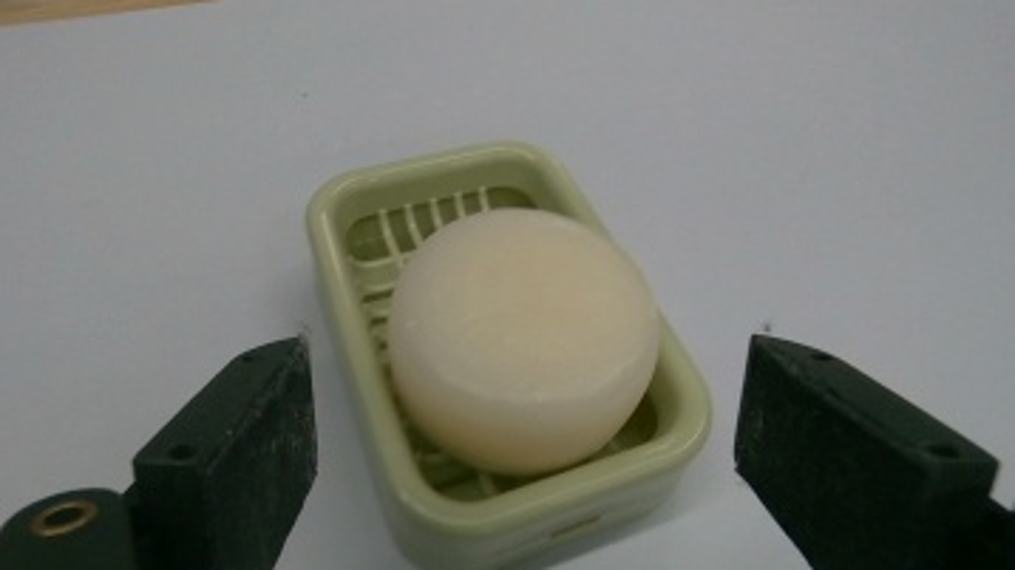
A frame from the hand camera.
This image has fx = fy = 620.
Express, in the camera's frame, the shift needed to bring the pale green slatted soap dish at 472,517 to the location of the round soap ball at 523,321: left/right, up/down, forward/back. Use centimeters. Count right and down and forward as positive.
[1.2, -4.3, 0.8]
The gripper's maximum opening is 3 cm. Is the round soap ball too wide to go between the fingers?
yep
